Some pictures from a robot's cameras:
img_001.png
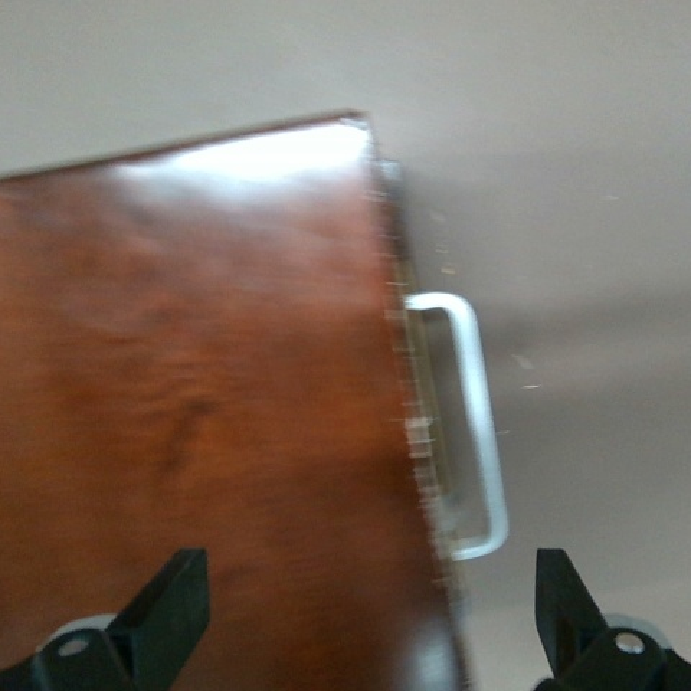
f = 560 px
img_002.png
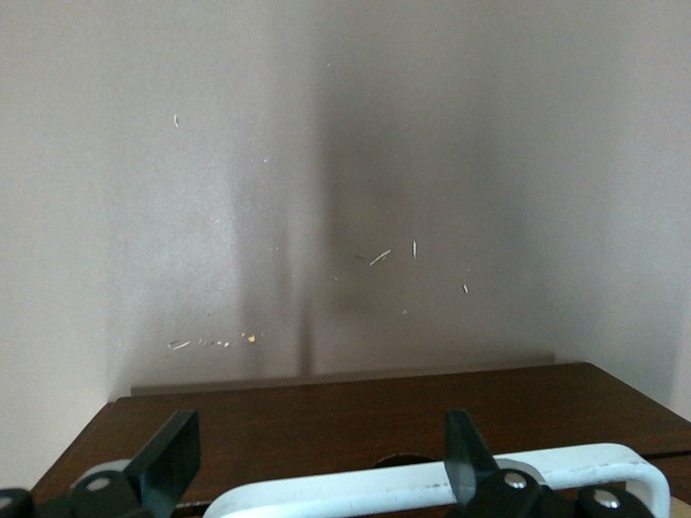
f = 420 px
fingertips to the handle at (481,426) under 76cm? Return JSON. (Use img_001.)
{"answer": true}
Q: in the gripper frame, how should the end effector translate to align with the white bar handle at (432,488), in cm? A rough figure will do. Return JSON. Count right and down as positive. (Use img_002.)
{"right_cm": 4, "down_cm": 1}
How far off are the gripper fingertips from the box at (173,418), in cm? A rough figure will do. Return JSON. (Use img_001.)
{"answer_cm": 15}
